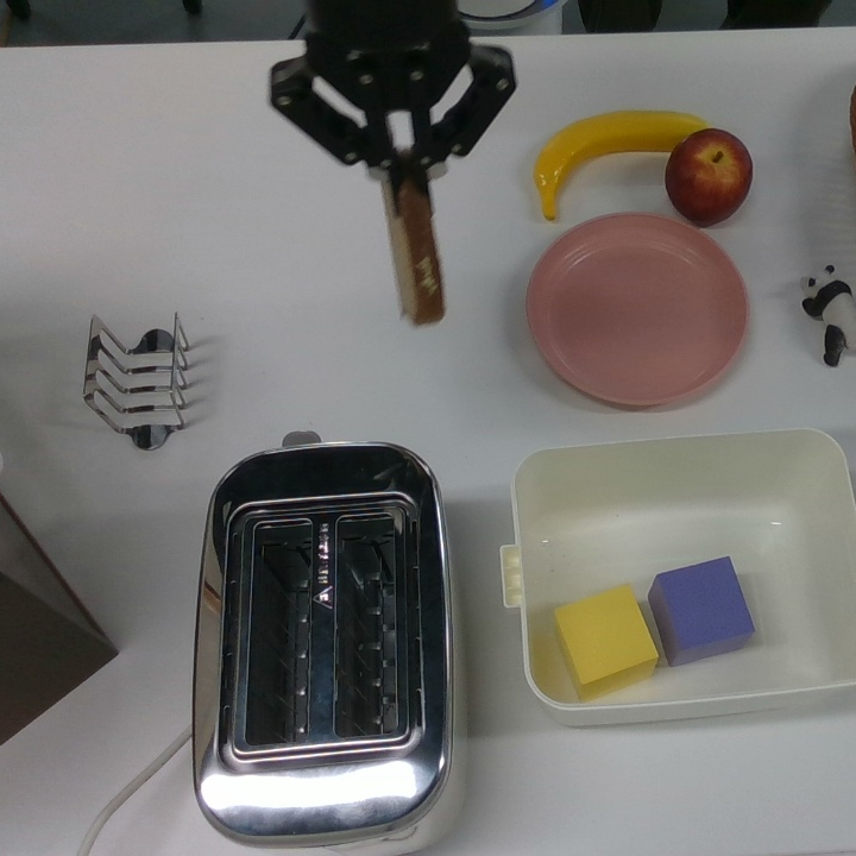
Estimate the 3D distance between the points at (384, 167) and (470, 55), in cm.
8.3
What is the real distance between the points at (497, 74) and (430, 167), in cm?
7.3
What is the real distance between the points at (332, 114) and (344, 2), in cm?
10.2
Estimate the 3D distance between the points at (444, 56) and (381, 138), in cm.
5.9
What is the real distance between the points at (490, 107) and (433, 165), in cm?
5.4
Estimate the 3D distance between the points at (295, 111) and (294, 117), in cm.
0.4
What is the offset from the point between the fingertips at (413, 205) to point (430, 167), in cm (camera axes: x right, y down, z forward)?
1.5, -1.5, -3.0
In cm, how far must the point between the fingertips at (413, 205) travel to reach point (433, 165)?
3.7
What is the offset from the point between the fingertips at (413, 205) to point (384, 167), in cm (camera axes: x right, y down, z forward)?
-1.0, -1.3, -4.0
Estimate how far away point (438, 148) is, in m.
0.593
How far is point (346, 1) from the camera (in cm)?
48.7
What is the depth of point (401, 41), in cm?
50.4
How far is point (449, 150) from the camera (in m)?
0.589
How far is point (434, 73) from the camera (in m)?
0.549
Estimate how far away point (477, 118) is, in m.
0.573
